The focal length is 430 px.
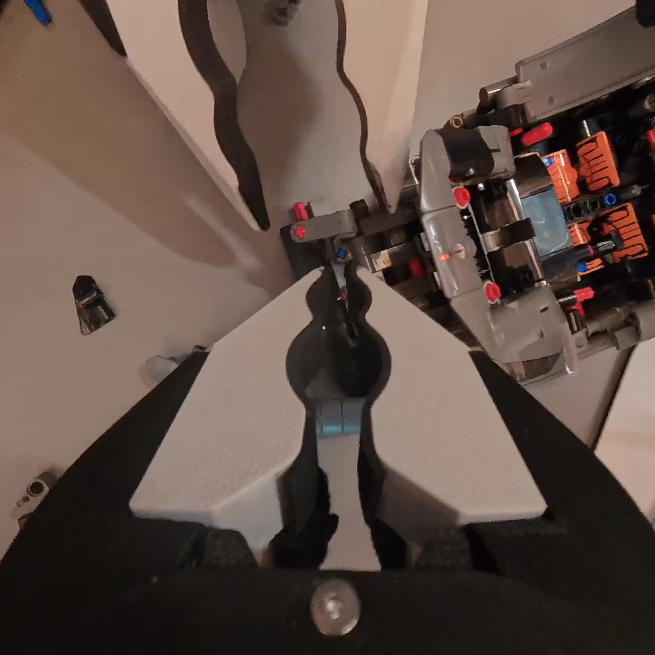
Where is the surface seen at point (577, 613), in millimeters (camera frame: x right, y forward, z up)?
(29, 49, -33)

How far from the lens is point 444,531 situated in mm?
61

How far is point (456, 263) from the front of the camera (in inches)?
4.61

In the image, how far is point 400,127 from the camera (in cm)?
12.2

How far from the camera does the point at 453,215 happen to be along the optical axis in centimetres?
11.6

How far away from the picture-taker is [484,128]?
134 mm

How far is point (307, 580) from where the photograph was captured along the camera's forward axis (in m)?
0.053

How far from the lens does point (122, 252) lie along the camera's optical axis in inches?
7.20

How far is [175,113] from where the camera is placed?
0.409 feet

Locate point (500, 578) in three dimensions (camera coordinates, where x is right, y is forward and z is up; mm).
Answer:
(22, 53, -30)

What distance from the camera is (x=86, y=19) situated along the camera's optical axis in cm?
17.8

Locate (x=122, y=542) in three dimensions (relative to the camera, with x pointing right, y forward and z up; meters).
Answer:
(-0.028, 0.061, -0.029)
